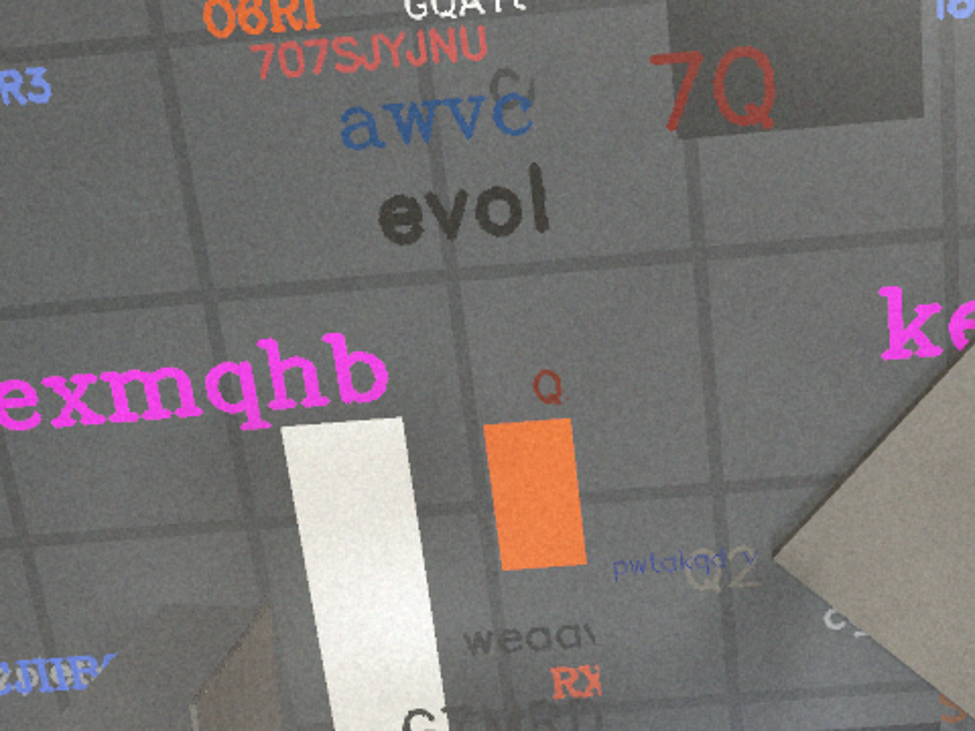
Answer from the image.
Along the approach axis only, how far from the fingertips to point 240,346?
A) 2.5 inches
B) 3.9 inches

B) 3.9 inches

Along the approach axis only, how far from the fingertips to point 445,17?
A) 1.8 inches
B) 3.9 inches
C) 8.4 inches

B) 3.9 inches

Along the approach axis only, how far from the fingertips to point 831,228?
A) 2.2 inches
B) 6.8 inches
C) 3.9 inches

C) 3.9 inches

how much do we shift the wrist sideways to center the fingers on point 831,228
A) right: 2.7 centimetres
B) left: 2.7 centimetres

A) right: 2.7 centimetres

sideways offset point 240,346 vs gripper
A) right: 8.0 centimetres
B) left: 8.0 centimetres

B) left: 8.0 centimetres

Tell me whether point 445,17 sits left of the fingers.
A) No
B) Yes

B) Yes

